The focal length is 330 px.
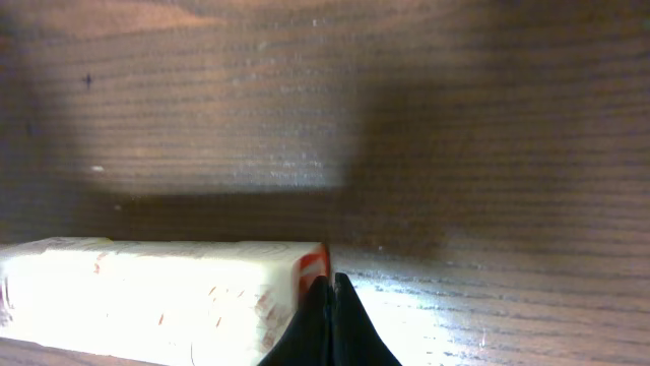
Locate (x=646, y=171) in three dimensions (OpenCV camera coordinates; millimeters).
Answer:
(90, -3, 91)

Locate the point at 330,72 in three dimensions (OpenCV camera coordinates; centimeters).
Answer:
(0.3, -3.5, 10.7)

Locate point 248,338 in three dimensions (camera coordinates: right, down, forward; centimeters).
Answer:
(-2.0, 4.2, 8.8)

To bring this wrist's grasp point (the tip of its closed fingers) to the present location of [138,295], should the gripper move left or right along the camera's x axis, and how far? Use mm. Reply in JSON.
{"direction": "left", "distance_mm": 53}

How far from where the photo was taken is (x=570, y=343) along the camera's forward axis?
0.100 meters

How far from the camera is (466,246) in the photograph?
104 mm

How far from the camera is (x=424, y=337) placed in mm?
110

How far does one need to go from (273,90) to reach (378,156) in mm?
42

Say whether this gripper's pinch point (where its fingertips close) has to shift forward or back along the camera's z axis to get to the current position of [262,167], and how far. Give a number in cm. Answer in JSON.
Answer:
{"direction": "forward", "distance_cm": 2.2}

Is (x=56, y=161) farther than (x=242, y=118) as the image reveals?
Yes

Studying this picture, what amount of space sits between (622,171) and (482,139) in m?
0.038

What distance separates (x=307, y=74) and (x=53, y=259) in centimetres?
10.3

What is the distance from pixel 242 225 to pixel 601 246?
11.4 centimetres

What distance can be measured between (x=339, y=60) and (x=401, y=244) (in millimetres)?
63

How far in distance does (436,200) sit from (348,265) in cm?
3.6

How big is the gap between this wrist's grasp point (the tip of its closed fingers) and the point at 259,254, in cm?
2.3

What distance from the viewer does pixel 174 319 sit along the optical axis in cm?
9.2

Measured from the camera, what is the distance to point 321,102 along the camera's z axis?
0.358 ft

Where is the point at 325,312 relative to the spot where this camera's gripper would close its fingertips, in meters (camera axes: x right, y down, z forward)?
(0.001, -0.006, -0.022)

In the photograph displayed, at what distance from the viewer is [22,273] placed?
10.9 cm

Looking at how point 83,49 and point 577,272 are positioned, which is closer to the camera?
point 577,272

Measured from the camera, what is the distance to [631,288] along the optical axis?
0.095m

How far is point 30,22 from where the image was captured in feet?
0.434

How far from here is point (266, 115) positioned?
11.4cm
